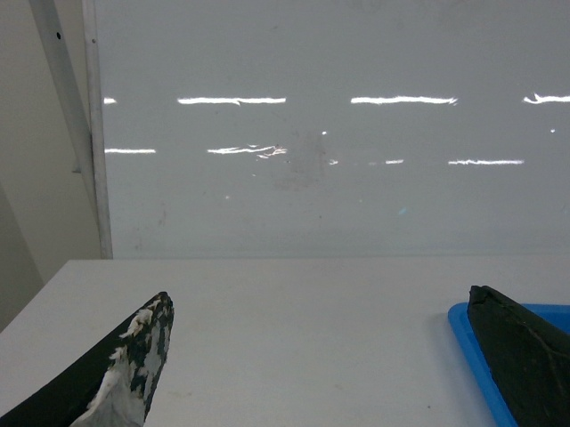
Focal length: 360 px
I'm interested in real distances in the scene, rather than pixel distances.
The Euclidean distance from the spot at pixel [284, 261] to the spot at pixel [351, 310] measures 15.2 cm.
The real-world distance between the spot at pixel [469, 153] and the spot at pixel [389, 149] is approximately 13.5 cm.
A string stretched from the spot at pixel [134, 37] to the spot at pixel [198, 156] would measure 20.4 cm.
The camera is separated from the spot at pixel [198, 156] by 59.2 cm.
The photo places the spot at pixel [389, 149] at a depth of 59.2 cm.
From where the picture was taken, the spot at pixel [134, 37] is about 55.2 cm away.
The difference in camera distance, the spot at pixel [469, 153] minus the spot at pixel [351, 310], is 10.1 cm.
